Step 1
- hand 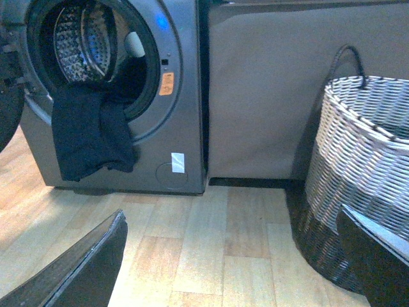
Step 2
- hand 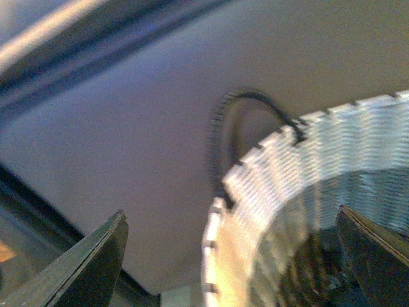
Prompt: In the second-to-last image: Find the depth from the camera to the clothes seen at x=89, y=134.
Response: roughly 75.7 cm

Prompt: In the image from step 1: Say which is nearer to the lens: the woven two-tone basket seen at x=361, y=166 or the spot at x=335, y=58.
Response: the woven two-tone basket seen at x=361, y=166

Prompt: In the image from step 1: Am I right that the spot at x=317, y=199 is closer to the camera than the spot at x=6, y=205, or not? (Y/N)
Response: Y

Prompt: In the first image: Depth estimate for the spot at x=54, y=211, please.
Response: roughly 87.7 cm

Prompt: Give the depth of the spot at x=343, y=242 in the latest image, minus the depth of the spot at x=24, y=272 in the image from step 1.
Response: -59.9 cm

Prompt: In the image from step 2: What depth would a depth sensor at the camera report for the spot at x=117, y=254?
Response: roughly 9.1 cm

